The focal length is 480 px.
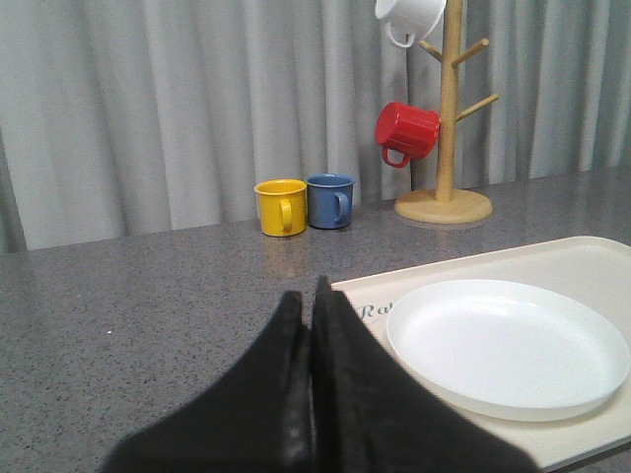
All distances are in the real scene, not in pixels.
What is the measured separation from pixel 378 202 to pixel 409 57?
0.25 metres

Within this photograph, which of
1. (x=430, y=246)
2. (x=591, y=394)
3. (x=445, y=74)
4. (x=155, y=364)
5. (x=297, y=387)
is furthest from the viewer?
(x=445, y=74)

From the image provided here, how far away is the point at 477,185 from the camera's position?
0.90m

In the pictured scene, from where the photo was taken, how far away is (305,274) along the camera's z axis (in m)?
0.58

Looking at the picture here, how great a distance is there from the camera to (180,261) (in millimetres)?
638

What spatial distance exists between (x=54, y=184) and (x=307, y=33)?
0.43 metres

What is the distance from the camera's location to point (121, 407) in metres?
0.37

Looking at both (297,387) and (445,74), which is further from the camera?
(445,74)

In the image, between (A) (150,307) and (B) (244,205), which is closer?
(A) (150,307)

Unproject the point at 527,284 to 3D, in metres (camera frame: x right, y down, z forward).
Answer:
(0.226, 0.075, 0.521)

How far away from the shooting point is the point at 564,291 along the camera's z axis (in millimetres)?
502

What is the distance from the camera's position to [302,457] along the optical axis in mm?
61

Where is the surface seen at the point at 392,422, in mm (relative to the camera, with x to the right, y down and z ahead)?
(10, 28, 65)

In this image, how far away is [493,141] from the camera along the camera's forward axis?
877mm

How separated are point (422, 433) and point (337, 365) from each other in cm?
2.2

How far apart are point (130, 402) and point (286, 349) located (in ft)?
1.12

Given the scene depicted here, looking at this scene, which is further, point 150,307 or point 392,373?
point 150,307

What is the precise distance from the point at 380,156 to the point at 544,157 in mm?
327

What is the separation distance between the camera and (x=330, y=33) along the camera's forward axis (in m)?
0.74

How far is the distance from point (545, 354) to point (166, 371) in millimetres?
314

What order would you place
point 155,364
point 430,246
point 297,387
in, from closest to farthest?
point 297,387
point 155,364
point 430,246

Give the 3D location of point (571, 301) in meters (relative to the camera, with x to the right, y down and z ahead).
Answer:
(0.229, 0.078, 0.438)

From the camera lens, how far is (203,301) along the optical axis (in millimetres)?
526
